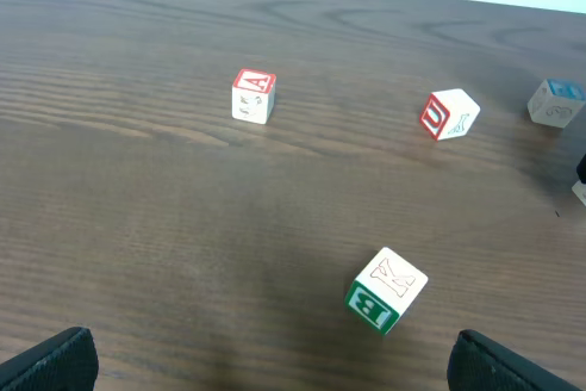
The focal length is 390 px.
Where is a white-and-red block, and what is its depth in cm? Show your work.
Position in the image: (450, 111)
Endpoints: (429, 132), (467, 94)
Apparent span = √((467 − 429)² + (132 − 94)²) = 54 px
Actual span ≈ 4.2 cm
Distance = focal length × actual span ÷ apparent span = 390 × 4.2 ÷ 54 = 30.3 cm
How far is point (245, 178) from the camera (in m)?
0.286
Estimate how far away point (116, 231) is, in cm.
24.9
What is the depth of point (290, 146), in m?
0.313
